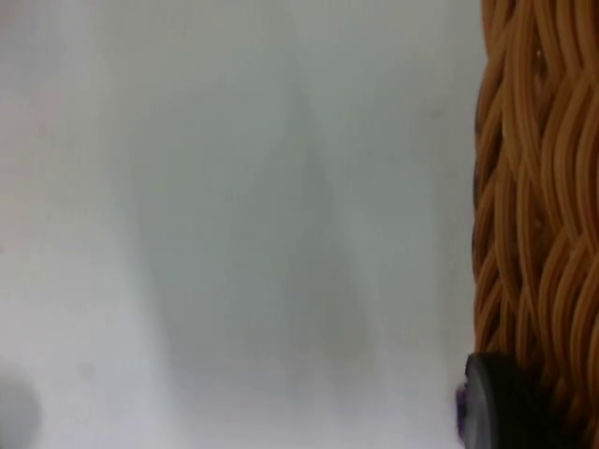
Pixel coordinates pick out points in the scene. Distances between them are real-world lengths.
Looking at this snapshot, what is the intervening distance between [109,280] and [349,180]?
0.364 feet

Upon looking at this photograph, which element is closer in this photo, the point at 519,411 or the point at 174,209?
the point at 519,411

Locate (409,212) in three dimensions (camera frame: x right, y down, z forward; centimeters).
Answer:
(5.0, -1.0, 26.9)

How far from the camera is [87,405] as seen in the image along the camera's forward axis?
23.4 cm

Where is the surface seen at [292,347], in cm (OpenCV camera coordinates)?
(-0.5, 5.1, 25.7)

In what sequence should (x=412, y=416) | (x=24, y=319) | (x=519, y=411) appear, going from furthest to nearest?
(x=412, y=416)
(x=24, y=319)
(x=519, y=411)

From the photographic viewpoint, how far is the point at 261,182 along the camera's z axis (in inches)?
9.77

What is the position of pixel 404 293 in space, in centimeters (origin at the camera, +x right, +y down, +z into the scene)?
(4.8, 2.8, 27.1)

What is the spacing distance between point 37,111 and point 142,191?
0.048 meters

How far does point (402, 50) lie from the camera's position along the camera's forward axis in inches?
10.33

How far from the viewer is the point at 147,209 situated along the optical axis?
23.5 cm

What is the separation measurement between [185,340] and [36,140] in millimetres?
98

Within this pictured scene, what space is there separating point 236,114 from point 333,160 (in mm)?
47

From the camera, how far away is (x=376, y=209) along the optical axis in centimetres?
26.4

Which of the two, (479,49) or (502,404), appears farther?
(479,49)

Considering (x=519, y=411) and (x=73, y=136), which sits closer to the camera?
(x=519, y=411)

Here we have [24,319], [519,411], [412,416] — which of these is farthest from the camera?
[412,416]

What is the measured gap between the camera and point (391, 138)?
0.263 meters

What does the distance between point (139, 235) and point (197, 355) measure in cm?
5.7

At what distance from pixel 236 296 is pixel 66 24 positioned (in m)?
0.127

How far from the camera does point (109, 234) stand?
9.12 inches

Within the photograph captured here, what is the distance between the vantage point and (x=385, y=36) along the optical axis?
0.259 m

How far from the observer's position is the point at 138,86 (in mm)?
231
